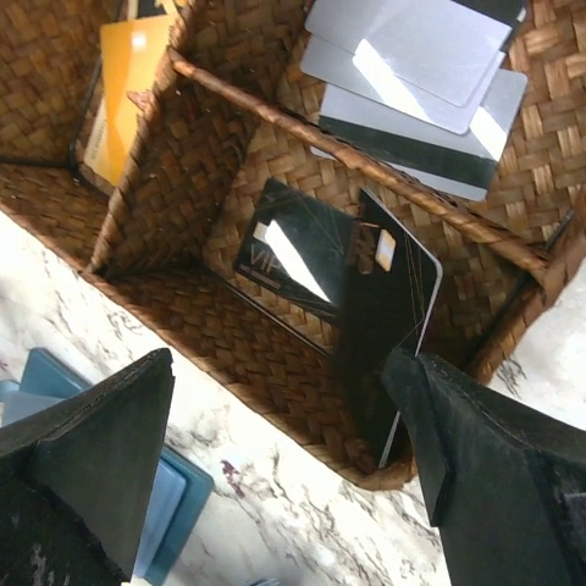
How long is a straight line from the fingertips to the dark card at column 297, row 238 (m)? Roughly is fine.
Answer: 0.11 meters
